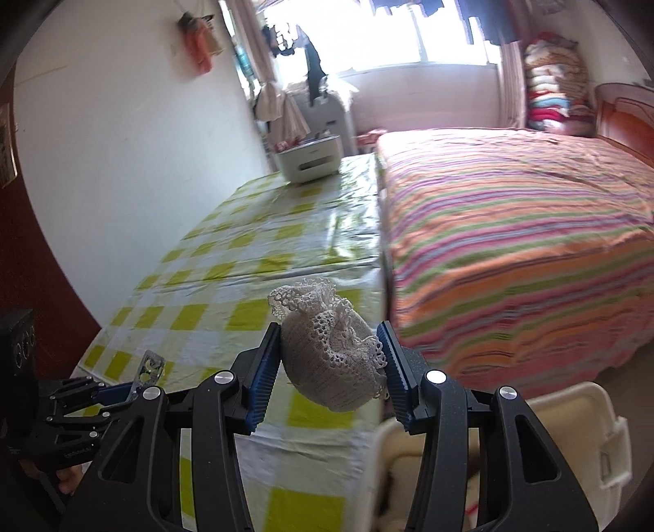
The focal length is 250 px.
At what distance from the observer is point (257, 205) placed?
27.33 inches

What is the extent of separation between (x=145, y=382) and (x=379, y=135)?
235.7 cm

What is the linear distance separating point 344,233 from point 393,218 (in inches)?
5.47

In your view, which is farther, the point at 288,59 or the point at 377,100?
the point at 377,100

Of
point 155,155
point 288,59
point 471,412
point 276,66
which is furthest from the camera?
point 288,59

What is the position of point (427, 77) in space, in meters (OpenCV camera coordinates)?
(1.021, -1.960, 1.895)

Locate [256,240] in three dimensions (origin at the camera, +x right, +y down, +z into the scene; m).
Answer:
(-0.143, -0.055, 0.491)

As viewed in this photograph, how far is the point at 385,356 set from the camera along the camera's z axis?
101 mm

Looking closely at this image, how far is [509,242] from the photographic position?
279 millimetres

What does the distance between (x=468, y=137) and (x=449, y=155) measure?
373mm

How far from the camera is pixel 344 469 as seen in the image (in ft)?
0.451

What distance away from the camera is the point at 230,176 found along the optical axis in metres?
1.225

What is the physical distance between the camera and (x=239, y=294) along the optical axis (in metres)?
0.351

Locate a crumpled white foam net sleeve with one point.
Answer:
(331, 352)

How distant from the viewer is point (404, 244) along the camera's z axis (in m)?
0.394

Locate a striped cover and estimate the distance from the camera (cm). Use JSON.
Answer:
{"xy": [511, 246], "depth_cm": 27.2}

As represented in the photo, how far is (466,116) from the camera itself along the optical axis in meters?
2.026

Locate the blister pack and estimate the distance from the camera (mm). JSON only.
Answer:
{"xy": [149, 366], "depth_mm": 176}

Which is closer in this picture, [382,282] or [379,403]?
[379,403]

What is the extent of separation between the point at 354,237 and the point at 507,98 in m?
2.796
